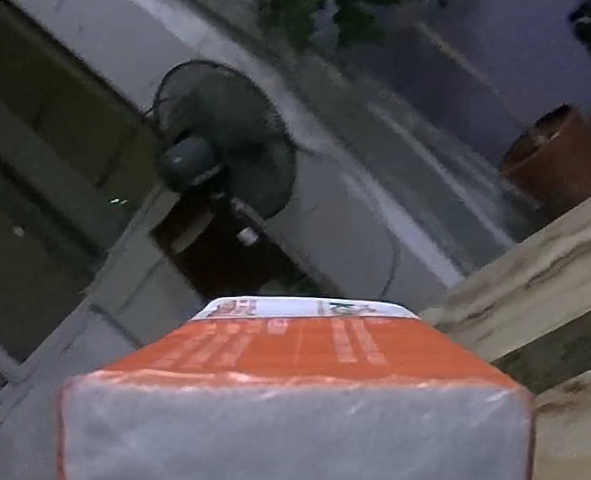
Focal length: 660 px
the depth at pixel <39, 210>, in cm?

316 centimetres

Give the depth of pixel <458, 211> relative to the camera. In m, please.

1.70 metres

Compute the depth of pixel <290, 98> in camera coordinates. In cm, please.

175 centimetres

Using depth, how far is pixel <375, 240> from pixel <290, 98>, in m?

0.44 metres

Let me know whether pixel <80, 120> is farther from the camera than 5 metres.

no

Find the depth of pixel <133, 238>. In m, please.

2.53 metres

